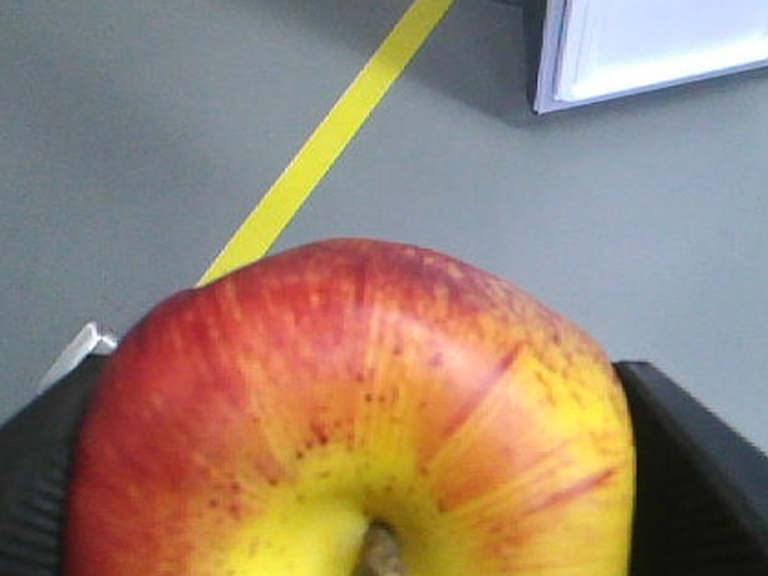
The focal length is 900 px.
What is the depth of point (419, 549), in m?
0.097
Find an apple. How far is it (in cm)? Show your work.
Location: (352, 456)
Edge pixels: (75, 452), (633, 452)
Size in pixels = 633 − 75 = 558 px
Actual size ≈ 6.1 cm
Distance = focal length × actual size ÷ size in pixels = 900 × 6.1 ÷ 558 = 9.8 cm
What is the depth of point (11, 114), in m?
1.406
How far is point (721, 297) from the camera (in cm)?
114.2
